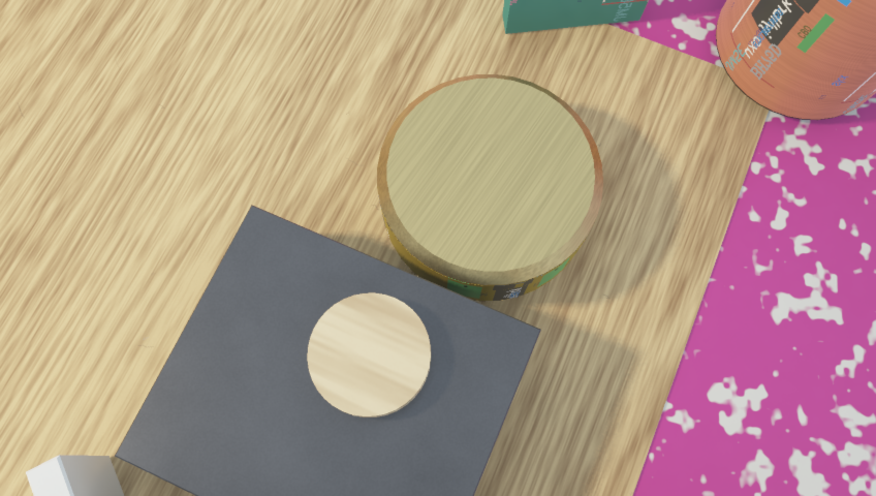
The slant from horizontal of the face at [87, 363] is 0 degrees.
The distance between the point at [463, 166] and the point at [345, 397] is 9.4 centimeters.
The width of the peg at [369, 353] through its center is 4.1 centimeters.
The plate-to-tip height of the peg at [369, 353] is 0.7 centimeters.
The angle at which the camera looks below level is 74 degrees.
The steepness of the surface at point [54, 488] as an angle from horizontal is 0 degrees.
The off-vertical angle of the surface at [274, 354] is 90 degrees.
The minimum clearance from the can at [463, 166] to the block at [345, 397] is 0.5 centimeters.
